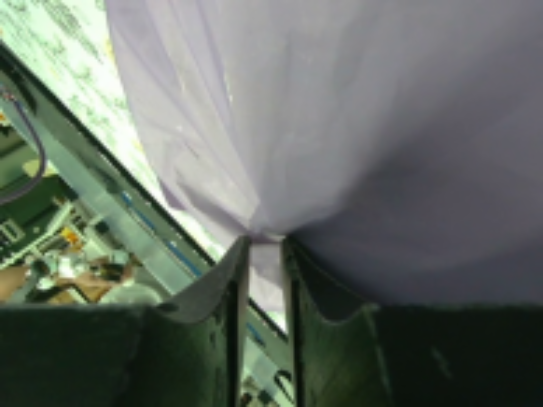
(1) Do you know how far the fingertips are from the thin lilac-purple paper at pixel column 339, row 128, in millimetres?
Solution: 78 mm.
